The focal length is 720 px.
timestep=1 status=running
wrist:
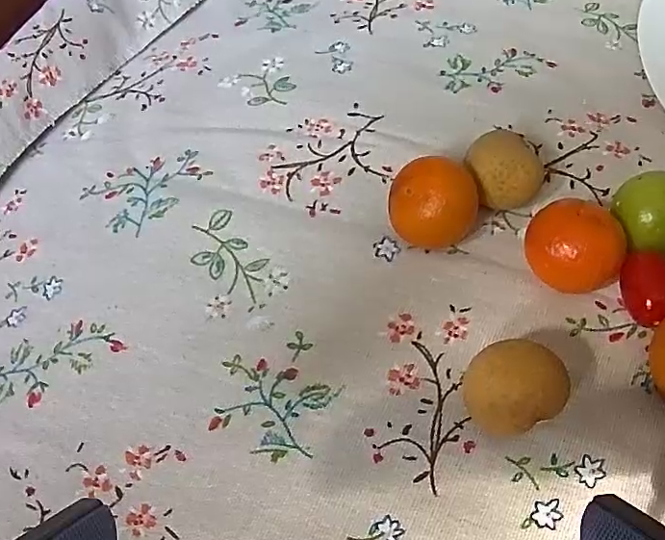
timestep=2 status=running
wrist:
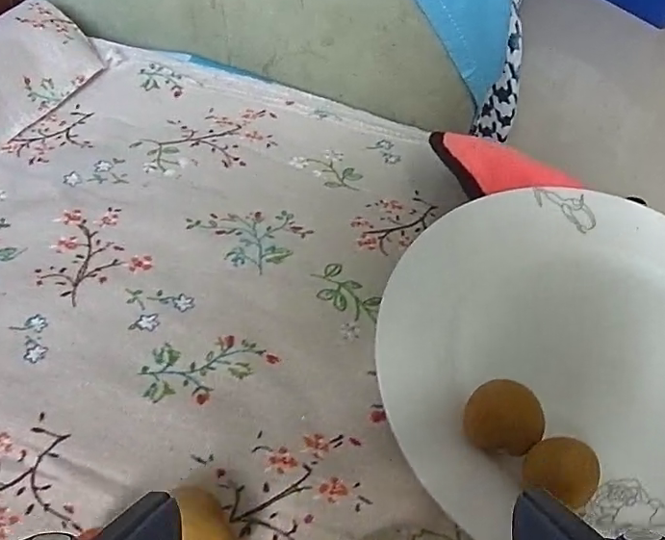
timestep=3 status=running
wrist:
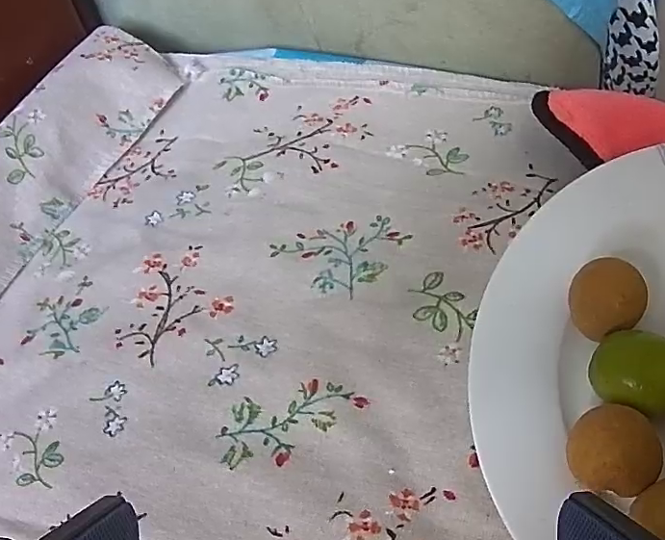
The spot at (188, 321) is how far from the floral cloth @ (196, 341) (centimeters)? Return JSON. {"answer_cm": 1.2}
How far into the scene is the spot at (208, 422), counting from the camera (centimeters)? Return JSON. {"answer_cm": 25.9}
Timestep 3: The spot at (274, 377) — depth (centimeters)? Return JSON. {"answer_cm": 26.7}
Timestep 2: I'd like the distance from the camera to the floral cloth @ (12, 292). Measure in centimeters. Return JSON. {"answer_cm": 28.5}
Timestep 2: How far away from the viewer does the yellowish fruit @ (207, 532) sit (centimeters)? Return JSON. {"answer_cm": 20.3}
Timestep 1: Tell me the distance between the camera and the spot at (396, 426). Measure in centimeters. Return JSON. {"answer_cm": 21.3}
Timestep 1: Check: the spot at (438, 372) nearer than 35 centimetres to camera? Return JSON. {"answer": true}
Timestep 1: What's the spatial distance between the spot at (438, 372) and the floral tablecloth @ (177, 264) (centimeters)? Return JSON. {"answer_cm": 10.4}
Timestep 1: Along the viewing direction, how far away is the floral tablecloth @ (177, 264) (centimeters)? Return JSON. {"answer_cm": 26.0}
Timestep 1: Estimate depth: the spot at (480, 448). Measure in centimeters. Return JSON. {"answer_cm": 20.6}
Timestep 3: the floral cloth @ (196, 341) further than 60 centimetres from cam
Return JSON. {"answer": false}
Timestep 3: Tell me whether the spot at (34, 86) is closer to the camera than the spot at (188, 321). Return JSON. {"answer": false}
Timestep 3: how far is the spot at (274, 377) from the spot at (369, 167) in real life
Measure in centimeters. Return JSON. {"answer_cm": 12.2}
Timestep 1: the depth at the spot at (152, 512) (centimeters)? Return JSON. {"answer_cm": 20.7}
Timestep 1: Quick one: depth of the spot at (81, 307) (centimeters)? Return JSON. {"answer_cm": 25.6}
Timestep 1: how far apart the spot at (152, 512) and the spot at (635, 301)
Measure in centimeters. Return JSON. {"answer_cm": 16.5}
